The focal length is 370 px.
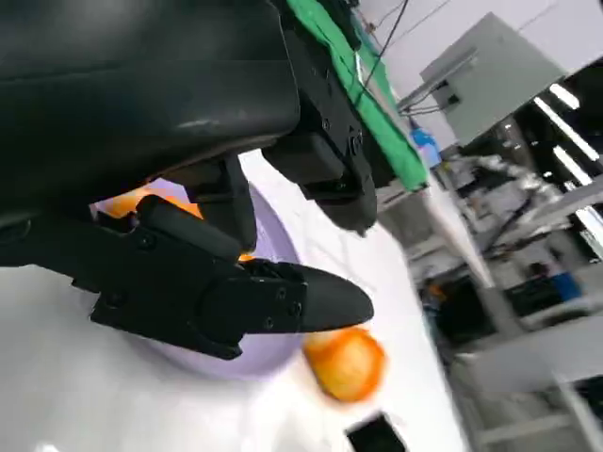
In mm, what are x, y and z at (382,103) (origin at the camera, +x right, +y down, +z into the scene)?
(189, -312, 926)

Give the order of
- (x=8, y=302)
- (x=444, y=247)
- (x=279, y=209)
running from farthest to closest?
(x=444, y=247) > (x=279, y=209) > (x=8, y=302)

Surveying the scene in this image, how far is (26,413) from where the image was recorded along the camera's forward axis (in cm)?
15.3

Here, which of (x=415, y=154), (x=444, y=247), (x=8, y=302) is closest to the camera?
(x=8, y=302)

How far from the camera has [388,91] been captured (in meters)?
1.173

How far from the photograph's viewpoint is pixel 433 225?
3.675ft

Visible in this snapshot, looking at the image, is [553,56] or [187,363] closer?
[187,363]

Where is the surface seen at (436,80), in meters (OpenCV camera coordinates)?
(0.490, -0.557, 1.391)

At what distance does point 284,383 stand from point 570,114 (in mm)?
4697

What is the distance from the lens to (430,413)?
1.542ft

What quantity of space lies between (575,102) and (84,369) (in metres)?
4.808

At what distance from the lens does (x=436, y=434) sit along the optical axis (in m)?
0.453

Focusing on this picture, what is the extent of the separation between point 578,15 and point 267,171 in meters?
2.233

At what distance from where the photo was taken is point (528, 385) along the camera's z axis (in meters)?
2.044

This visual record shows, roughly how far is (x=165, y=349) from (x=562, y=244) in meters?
4.253

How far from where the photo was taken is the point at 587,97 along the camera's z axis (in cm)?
370.3

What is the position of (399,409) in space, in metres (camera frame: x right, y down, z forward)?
(0.103, 0.203, 0.410)

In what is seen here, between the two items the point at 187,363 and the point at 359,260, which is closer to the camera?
the point at 187,363

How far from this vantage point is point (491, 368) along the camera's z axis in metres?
2.133

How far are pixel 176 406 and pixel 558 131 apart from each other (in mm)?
4806

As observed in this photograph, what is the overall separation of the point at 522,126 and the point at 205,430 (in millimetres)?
4720

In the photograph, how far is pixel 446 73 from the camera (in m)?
1.381
